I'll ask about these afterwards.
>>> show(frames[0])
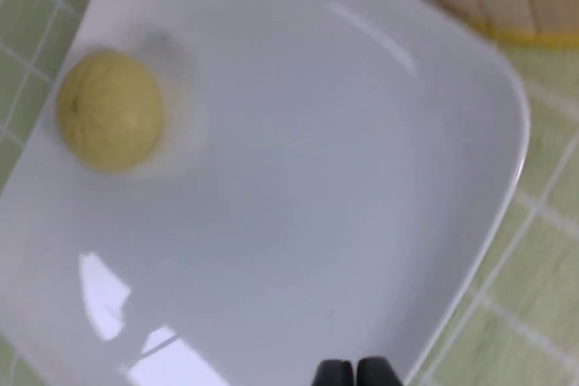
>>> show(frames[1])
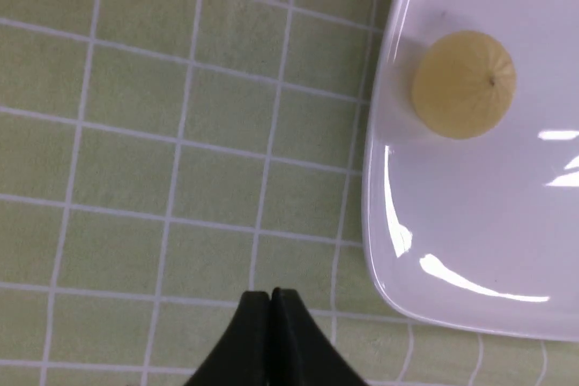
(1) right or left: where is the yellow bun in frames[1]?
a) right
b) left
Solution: a
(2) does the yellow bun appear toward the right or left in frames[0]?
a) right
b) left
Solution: b
